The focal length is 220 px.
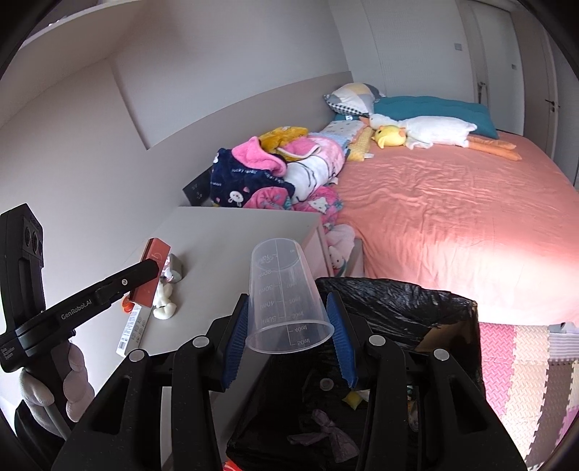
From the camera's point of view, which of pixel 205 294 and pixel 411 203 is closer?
pixel 205 294

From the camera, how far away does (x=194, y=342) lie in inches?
2.88

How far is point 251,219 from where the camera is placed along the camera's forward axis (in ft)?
1.519

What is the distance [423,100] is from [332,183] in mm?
1241

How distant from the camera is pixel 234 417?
257 millimetres

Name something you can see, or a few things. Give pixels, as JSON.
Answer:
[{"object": "upturned clear measuring cup", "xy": [285, 294]}]

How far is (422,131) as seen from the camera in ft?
3.537

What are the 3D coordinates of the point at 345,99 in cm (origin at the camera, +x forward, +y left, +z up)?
(143.5, -42.8, 113.6)

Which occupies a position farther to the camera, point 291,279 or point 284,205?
point 284,205

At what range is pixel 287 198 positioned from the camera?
2.035 feet

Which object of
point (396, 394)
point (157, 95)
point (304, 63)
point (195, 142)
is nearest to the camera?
point (396, 394)

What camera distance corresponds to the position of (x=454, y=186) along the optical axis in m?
0.778

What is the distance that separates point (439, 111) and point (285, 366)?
5.815 feet

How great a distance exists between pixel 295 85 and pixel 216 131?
0.759 meters

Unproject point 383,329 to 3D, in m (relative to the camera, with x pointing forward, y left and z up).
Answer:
(0.425, -0.201, -0.183)

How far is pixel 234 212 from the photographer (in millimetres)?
508

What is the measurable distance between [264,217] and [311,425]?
465 mm

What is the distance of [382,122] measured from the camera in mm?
1253
